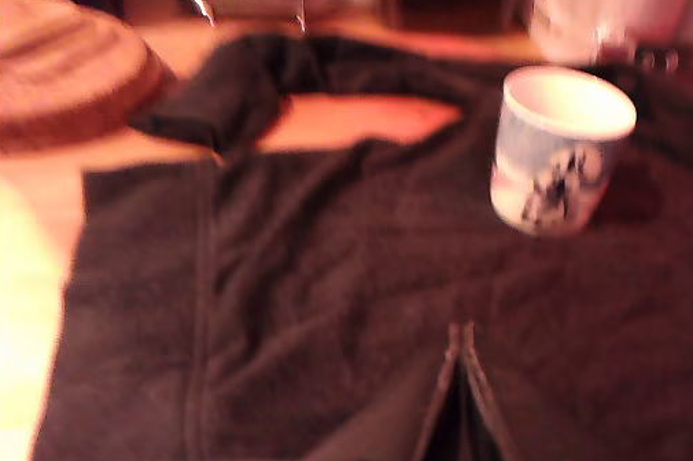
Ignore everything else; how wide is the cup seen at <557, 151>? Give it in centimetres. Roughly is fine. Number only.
7
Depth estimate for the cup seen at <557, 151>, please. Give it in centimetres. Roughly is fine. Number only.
36
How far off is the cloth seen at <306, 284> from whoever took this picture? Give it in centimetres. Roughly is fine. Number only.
33
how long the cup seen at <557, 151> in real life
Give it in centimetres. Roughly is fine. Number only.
11
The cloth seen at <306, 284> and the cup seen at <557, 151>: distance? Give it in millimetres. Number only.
163
